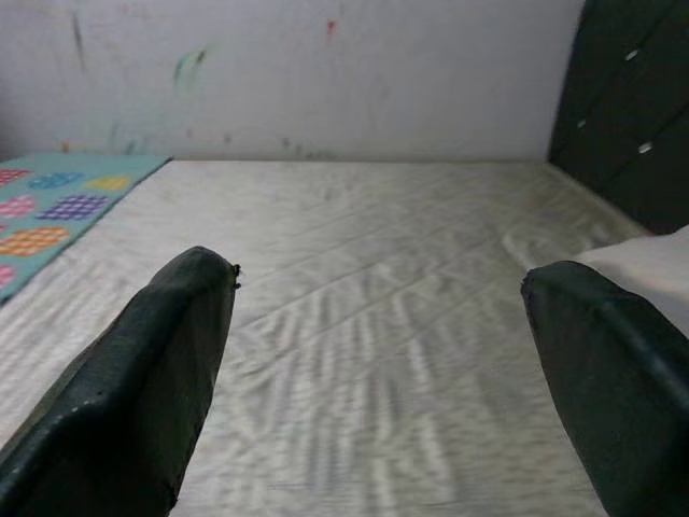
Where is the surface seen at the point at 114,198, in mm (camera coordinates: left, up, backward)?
(577, 137, -1090)

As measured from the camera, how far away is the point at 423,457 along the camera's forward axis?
1.549ft

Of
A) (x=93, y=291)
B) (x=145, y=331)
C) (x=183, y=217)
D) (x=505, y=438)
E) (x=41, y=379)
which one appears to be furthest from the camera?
(x=183, y=217)

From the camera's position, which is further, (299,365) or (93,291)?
(93,291)

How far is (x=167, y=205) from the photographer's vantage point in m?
1.068

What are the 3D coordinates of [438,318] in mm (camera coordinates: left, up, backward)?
(-145, -101, -685)

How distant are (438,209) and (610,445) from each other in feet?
3.307

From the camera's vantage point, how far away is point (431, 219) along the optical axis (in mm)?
1005

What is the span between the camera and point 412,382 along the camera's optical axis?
566 mm

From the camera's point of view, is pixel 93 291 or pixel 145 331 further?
pixel 93 291

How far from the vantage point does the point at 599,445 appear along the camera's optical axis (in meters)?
0.076

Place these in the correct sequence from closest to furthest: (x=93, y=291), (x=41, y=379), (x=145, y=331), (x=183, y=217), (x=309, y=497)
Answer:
1. (x=145, y=331)
2. (x=309, y=497)
3. (x=41, y=379)
4. (x=93, y=291)
5. (x=183, y=217)

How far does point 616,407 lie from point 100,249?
966mm

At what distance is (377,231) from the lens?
3.122 feet

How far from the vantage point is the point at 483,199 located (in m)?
1.112

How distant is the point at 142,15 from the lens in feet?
4.008

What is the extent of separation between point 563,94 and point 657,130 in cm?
40.8

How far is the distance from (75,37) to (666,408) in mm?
1572

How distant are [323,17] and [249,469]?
3.847 feet

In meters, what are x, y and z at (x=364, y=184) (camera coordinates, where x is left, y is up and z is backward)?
(-0.051, 0.188, -1.200)

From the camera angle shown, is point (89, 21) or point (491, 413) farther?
point (89, 21)

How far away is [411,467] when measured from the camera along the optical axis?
1.511 feet

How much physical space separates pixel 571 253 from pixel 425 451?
578 mm
